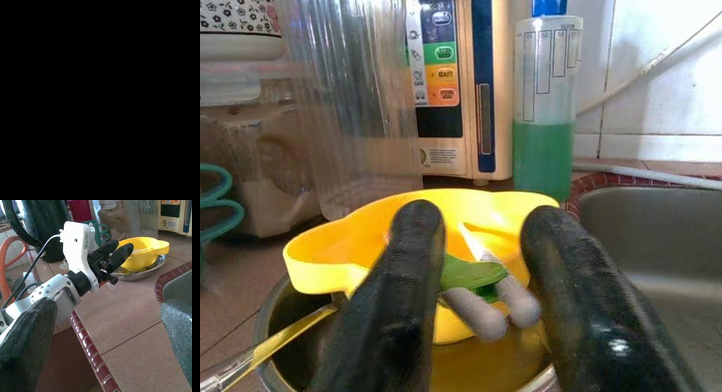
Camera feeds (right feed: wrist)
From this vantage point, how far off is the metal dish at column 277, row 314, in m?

0.15 m, roughly.

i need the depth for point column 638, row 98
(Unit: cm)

That's 44 cm.

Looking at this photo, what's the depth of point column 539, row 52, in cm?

The depth is 28 cm.

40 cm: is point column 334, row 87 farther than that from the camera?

No.

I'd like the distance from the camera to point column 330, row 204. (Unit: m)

0.28 m, roughly.

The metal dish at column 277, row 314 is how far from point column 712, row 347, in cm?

Estimated: 43 cm.

